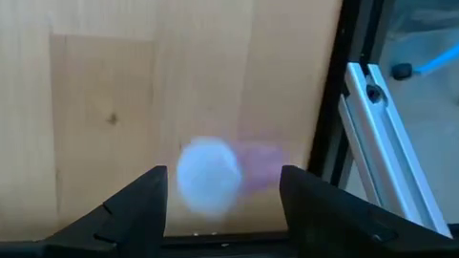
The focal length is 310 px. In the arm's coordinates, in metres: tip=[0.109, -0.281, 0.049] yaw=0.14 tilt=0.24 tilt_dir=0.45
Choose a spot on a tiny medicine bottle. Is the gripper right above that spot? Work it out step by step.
Tiny medicine bottle: at (210, 174)
Where the gripper would land: (187, 133)
Error right in the picture ≈ 0.013 m
Error up in the picture ≈ -0.026 m
Picture right, in the arm's axes = (cos(yaw), sin(yaw)) = (cos(0.14), sin(0.14)) = (0.990, 0.140)
Picture up, in the arm's axes = (-sin(yaw), cos(yaw)) = (-0.140, 0.990)
Move = error right × picture right + error up × picture up = 0.013 × (0.990, 0.140) + (-0.026) × (-0.140, 0.990) = (0.017, -0.024) m
New position = tip + move = (0.109, -0.281) + (0.017, -0.024) = (0.126, -0.305) m
Distance to move = √(0.017² + (-0.024)²) = 0.029 m
Lined up (within 0.02 m)? 0.029 ≥ 0.02, so no
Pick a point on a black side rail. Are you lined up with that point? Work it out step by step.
Black side rail: at (334, 124)
Where the gripper would land: (187, 133)
Error right in the picture ≈ 0.086 m
Error up in the picture ≈ 0.000 m
Picture right, in the arm's axes = (cos(yaw), sin(yaw)) = (cos(0.14), sin(0.14)) = (0.990, 0.140)
Picture up, in the arm's axes = (-sin(yaw), cos(yaw)) = (-0.140, 0.990)
Move = error right × picture right + error up × picture up = 0.086 × (0.990, 0.140) + 0.000 × (-0.140, 0.990) = (0.085, 0.012) m
New position = tip + move = (0.109, -0.281) + (0.085, 0.012) = (0.194, -0.269) m
Distance to move = √(0.085² + 0.012²) = 0.086 m
Lined up (within 0.02 m)? 0.086 ≥ 0.02, so no
